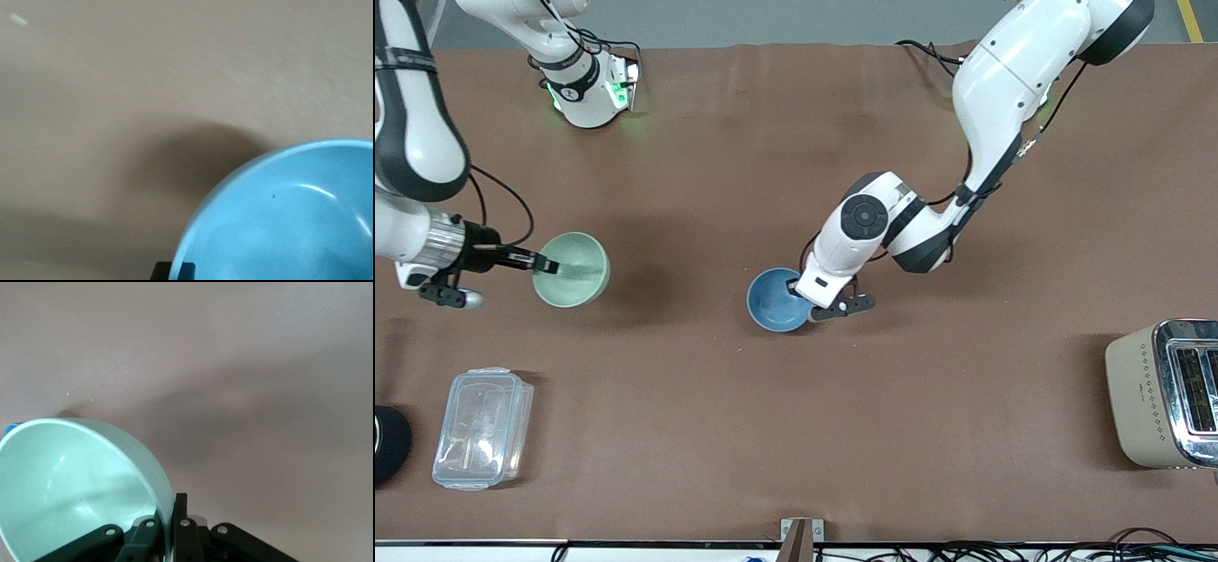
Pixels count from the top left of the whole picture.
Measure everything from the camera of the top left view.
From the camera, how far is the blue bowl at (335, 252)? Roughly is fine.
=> The blue bowl at (335, 252) sits about 18 cm away.
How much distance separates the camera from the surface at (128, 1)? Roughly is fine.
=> 18 cm from the camera.
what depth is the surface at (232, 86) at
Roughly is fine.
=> Its depth is about 19 cm.
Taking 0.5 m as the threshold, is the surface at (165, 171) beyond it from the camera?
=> No.
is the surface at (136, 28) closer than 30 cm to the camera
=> Yes.
